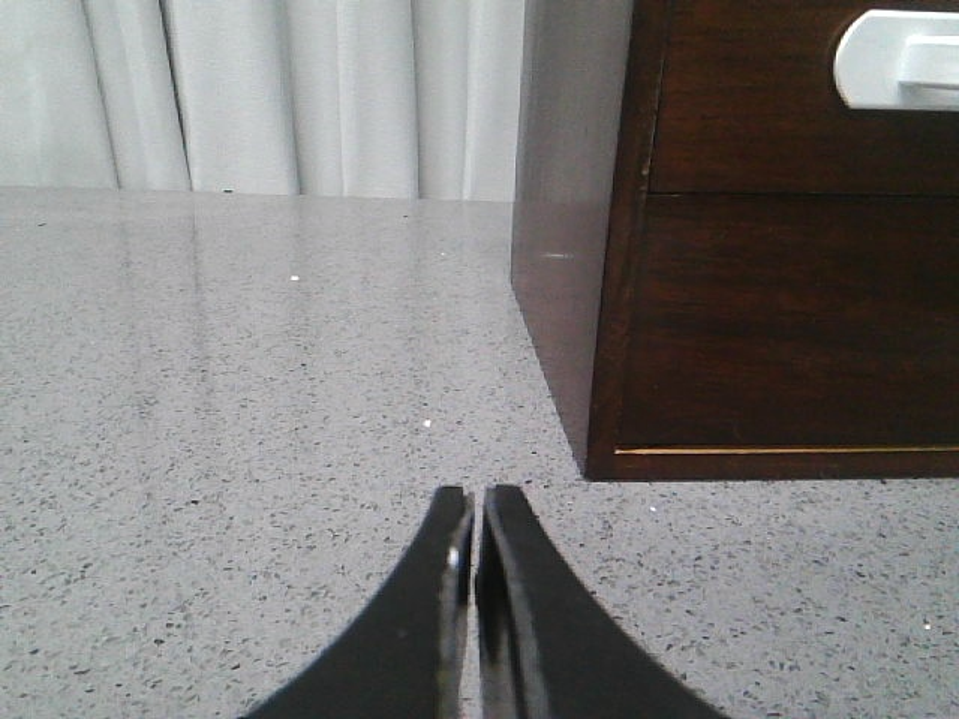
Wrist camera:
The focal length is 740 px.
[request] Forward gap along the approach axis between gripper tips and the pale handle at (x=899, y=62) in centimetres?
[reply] 14.8 centimetres
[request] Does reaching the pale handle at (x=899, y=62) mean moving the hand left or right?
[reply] Right
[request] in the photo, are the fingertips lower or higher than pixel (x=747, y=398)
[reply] Lower
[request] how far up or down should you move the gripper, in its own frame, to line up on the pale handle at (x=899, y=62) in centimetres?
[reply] 6.8 centimetres up
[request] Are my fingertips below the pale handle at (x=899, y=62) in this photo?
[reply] Yes
